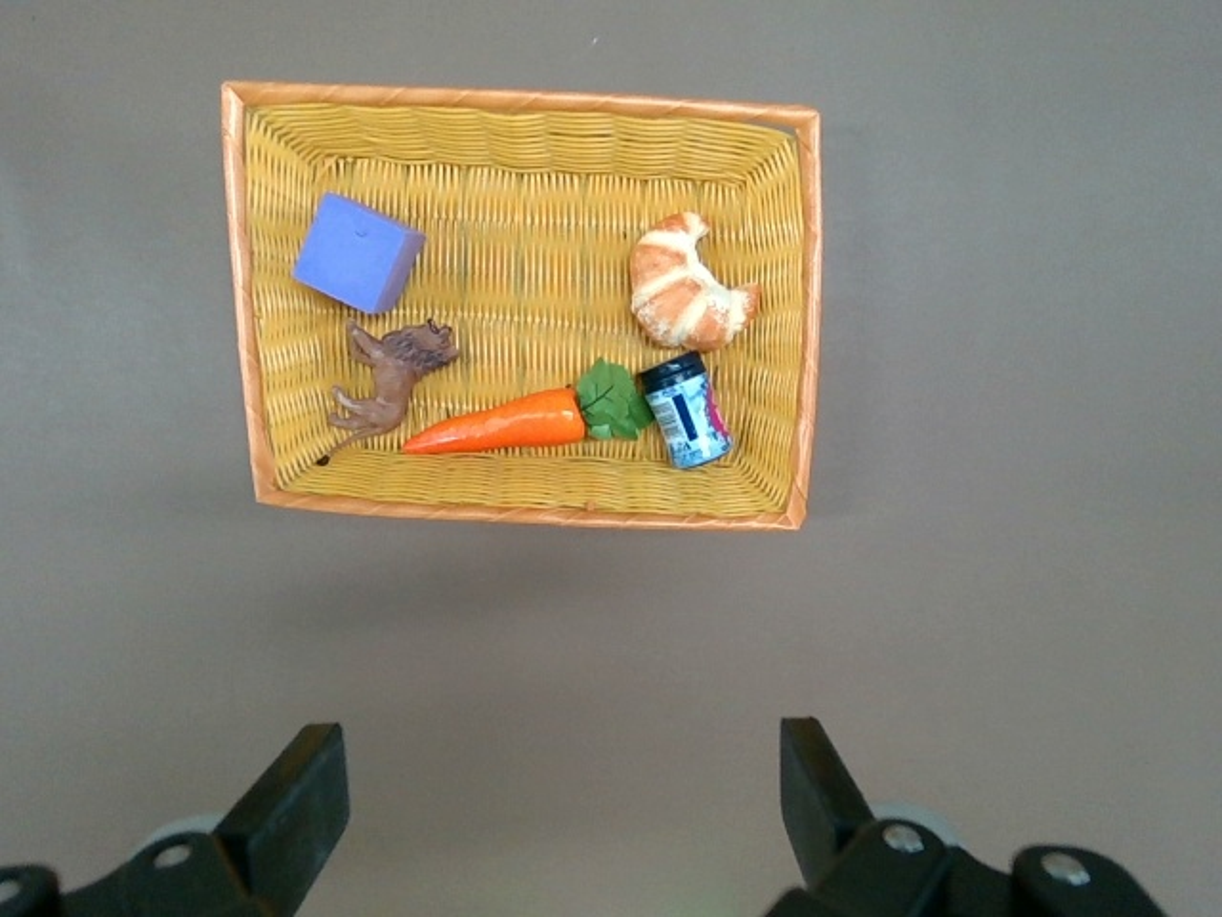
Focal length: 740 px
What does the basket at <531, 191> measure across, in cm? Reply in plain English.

The basket at <531, 191> measures 38.8 cm across.

